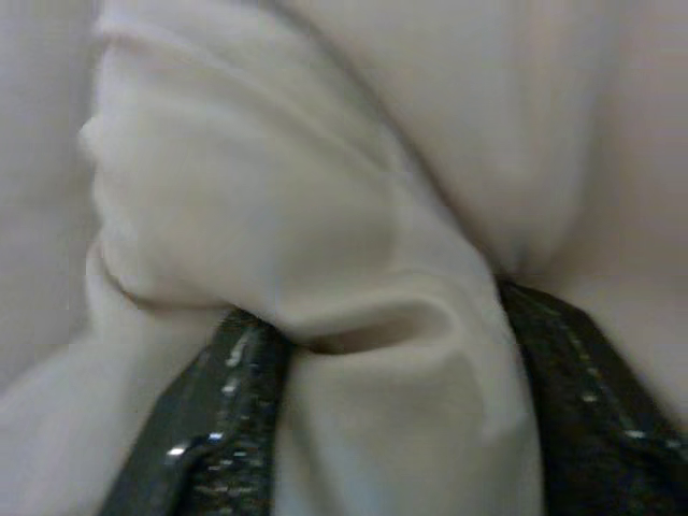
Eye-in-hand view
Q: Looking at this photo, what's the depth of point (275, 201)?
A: 3.1 inches.
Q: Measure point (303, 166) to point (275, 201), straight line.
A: 0.3 inches.
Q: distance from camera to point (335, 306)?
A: 3.1 inches.
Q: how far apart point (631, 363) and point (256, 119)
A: 3.0 inches.
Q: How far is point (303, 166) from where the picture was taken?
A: 3.1 inches.
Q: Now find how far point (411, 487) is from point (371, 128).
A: 2.4 inches.
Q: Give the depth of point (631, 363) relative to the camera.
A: 2.8 inches.
